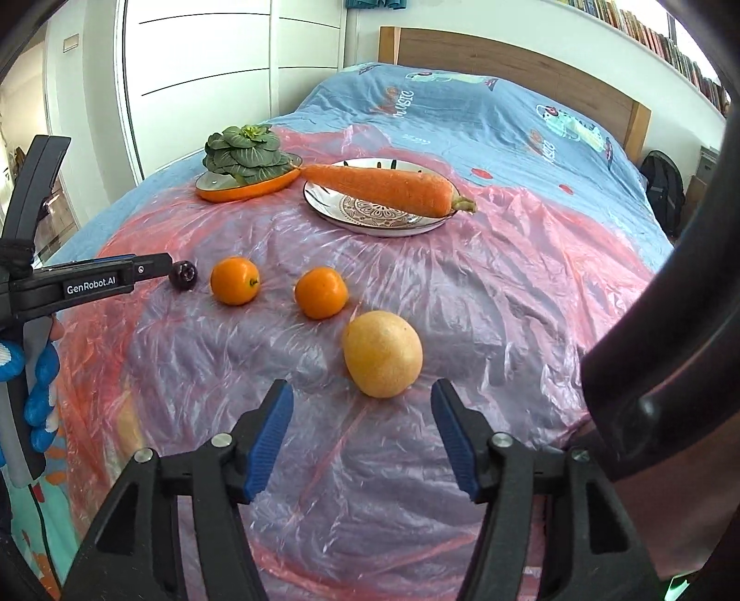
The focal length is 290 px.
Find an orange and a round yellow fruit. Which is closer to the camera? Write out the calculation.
Orange: pixel (322, 295), depth ≈ 19.7 cm
Round yellow fruit: pixel (384, 358), depth ≈ 15.1 cm
Compare the depths: 15.1 < 19.7
Closer: round yellow fruit
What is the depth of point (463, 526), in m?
0.110
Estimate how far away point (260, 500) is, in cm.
11.9
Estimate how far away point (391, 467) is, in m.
0.136
